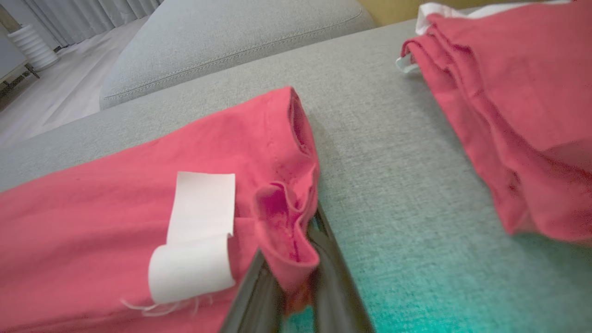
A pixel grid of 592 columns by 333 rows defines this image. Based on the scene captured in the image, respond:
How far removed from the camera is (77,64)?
197.7cm

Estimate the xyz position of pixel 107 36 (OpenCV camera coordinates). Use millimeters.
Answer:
(-2075, -1636, 2405)

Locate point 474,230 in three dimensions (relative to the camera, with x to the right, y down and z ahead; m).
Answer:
(0.069, 0.017, 0.086)

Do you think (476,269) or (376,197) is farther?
(376,197)

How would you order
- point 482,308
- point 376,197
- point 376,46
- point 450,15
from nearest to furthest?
point 482,308 < point 376,197 < point 450,15 < point 376,46

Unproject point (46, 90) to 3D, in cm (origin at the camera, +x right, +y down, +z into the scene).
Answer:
(-199.1, -75.5, 170.4)

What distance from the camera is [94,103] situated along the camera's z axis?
126.6 cm

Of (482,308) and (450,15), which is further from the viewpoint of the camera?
(450,15)

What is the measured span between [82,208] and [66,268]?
35 mm

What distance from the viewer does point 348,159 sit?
117 mm

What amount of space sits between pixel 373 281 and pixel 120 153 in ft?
0.56

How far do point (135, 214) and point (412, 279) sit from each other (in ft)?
0.42

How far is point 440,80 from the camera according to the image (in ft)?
0.36

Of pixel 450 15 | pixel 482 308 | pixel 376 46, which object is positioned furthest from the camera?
pixel 376 46

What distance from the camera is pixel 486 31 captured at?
0.10 metres

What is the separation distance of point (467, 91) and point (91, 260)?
0.595 feet

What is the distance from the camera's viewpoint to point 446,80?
0.11m

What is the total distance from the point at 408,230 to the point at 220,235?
0.07 m

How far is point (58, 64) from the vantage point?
7.031ft

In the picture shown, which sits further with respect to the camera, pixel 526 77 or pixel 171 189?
pixel 171 189

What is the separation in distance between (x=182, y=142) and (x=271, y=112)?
0.06 meters

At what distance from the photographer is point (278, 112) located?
0.11 meters

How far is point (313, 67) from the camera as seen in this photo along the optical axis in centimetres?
19.4
